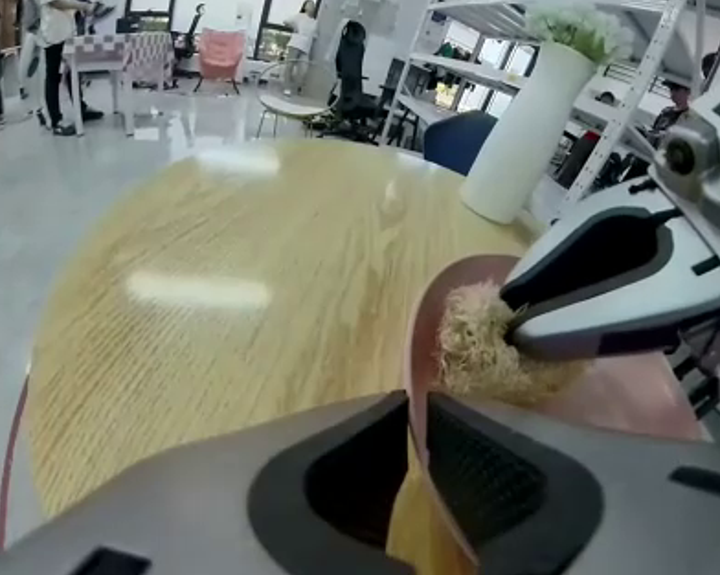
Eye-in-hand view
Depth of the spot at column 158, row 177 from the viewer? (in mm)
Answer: 231 millimetres
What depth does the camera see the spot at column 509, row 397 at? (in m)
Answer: 0.122 metres
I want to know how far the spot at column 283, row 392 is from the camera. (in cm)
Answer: 13.6 centimetres
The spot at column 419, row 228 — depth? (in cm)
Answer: 27.4 centimetres
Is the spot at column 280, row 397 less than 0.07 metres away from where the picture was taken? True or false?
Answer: false
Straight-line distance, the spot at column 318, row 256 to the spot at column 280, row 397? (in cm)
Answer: 10.8 centimetres
